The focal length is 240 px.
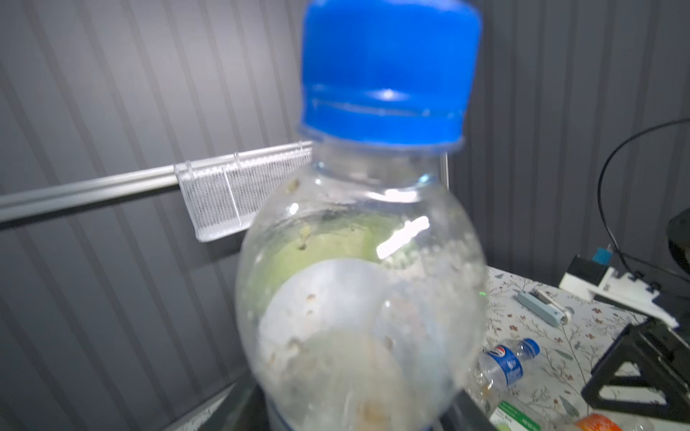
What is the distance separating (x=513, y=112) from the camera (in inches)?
25.88

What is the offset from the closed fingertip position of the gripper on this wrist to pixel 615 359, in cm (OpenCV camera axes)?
(26.9, 8.3, 14.6)

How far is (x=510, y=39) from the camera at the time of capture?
2.033 feet

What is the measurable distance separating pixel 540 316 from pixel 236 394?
2.374ft

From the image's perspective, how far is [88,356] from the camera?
428 millimetres

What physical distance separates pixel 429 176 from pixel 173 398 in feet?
2.300

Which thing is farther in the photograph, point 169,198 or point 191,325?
point 191,325

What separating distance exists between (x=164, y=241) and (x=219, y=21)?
404 mm

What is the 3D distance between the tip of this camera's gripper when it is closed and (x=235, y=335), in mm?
583

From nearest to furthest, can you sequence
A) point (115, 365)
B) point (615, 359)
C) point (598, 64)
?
point (615, 359) → point (115, 365) → point (598, 64)

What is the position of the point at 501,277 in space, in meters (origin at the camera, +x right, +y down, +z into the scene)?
(0.468, 0.175, 0.729)

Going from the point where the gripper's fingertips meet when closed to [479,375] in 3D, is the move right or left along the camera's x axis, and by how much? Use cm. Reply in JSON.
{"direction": "right", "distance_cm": 26.0}

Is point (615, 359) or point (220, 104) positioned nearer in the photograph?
point (615, 359)

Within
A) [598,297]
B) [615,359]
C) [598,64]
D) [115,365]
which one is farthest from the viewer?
[598,64]

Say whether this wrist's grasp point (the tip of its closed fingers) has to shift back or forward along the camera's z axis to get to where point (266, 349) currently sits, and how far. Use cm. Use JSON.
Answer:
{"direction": "back", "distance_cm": 3.7}

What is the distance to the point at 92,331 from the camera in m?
0.426

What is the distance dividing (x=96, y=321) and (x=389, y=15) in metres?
0.624

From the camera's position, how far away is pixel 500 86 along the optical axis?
0.668 metres

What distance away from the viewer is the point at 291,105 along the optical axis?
0.560 metres

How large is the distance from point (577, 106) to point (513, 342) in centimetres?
52.0

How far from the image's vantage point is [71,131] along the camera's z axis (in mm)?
377

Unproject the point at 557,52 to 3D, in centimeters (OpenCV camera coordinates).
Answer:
(48.6, -34.8, 55.4)

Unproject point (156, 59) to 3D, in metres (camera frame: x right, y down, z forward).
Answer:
(-0.326, -0.251, 0.417)

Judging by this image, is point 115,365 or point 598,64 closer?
point 115,365

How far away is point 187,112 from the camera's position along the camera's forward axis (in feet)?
1.486

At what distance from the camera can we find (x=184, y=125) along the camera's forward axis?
0.454 metres

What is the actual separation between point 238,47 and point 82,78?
24.9 centimetres
